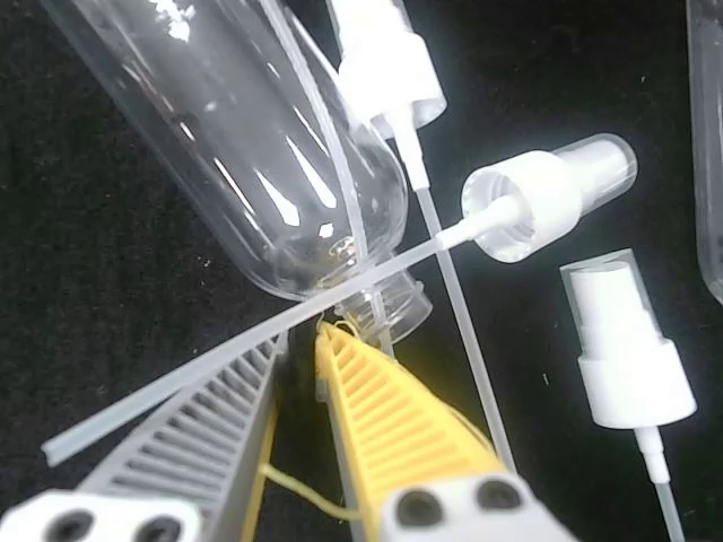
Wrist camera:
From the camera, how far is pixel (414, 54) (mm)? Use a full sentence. Measured from the camera, pixel (414, 54) is 126 mm away.
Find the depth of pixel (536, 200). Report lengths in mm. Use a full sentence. The distance between the lens and pixel (536, 200) is 116 mm.
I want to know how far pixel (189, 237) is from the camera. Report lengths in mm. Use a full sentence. Pixel (189, 237) is at a depth of 137 mm.
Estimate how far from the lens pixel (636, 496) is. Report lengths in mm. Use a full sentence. The depth of pixel (636, 496) is 140 mm.
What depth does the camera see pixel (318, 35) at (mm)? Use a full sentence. Pixel (318, 35) sits 143 mm from the camera.
